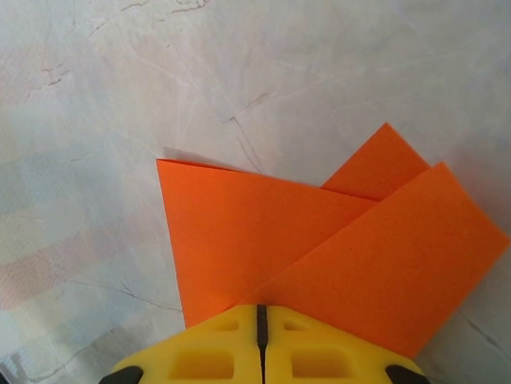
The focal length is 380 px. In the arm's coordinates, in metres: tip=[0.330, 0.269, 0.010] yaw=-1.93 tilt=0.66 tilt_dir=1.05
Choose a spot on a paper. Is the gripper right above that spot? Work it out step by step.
Paper: at (272, 240)
Spot straight below the gripper: (268, 321)
Error right in the picture: about 0.003 m
Error up in the picture: about 0.026 m
Picture right, in the arm's axes = (cos(yaw), sin(yaw)) = (cos(-1.93), sin(-1.93)) = (-0.352, -0.936)
Picture up, in the arm's axes = (-sin(yaw), cos(yaw)) = (0.936, -0.352)
Move = error right * picture right + error up * picture up = 0.003 * (-0.352, -0.936) + 0.026 * (0.936, -0.352) = (0.023, -0.012) m
Target = tip + move = (0.330, 0.269) + (0.023, -0.012) = (0.353, 0.257) m
Distance to move = sqrt(0.023^2 + (-0.012)^2) = 0.026 m
Lined up (within 0.02 m)? 0.026 >= 0.02, so no
